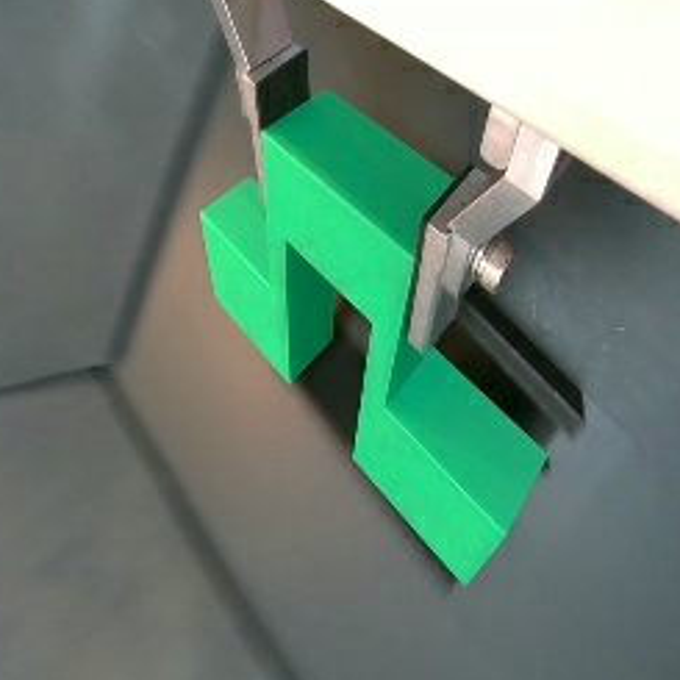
Comparing the point at (353, 251) with the point at (550, 600), the nearer to the camera is the point at (353, 251).
Looking through the camera, the point at (278, 439) is about 288 mm away.
The scene depth at the point at (617, 351) is 196 mm.
Relative to the camera, the point at (237, 562) sits at a depth of 313 mm.
